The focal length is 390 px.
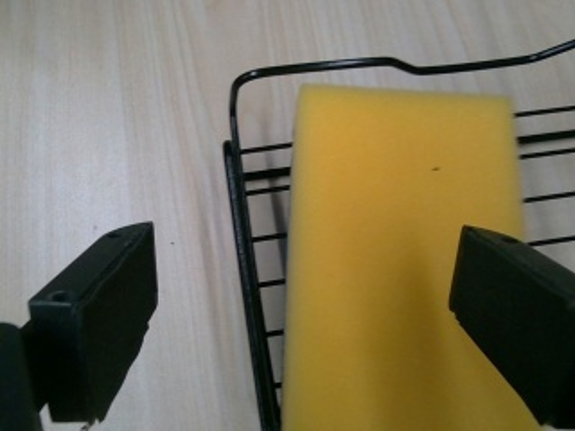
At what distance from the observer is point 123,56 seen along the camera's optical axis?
7.77 inches

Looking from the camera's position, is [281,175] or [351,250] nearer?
[351,250]

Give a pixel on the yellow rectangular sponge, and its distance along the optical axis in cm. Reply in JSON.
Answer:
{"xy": [401, 252], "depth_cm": 12.1}

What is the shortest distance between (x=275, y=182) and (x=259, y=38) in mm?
80

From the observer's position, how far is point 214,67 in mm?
200

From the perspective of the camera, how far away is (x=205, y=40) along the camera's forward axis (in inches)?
8.00

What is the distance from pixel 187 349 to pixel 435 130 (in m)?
0.13

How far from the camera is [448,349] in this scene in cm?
10.9

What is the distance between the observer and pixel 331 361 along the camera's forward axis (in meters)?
0.11

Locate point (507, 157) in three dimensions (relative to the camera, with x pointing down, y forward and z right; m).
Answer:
(-0.019, 0.130, 0.071)

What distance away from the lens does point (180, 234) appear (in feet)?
0.59

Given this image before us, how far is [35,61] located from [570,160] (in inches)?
10.93

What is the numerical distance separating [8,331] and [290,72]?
17.5 centimetres

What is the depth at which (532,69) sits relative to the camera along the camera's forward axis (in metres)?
0.21

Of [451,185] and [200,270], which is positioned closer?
[451,185]

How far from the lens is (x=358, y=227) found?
12.1cm

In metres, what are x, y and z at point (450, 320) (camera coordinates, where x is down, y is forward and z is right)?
(0.029, 0.111, 0.045)

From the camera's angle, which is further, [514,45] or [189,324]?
[514,45]

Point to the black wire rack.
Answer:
(241, 236)
